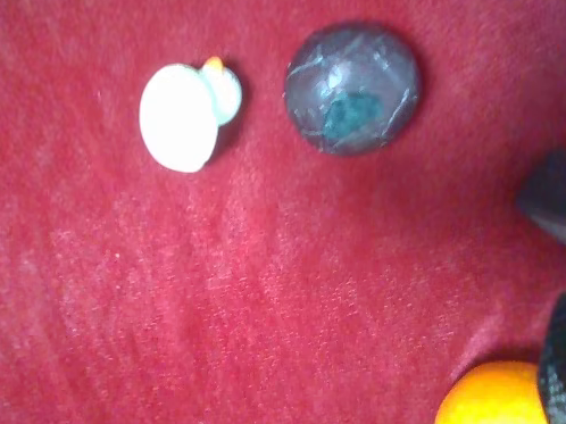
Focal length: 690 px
(1) If this photo were flipped left-to-right, would the orange @ <493, 407> be to the right or left of the toy?
Solution: left
(2) If the camera image were flipped horizontally, on which side of the toy would the orange @ <493, 407> appear, left or right?
Solution: left
